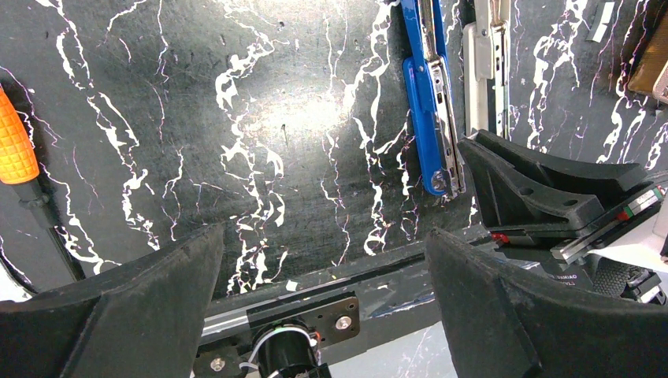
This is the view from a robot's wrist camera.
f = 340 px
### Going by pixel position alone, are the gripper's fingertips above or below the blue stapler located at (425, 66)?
below

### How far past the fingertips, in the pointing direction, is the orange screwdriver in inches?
approx. 3.0 inches

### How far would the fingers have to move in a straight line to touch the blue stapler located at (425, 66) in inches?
approx. 8.1 inches

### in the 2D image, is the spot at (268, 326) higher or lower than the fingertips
lower

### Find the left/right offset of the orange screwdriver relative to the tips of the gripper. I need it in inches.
8.1 inches to the left

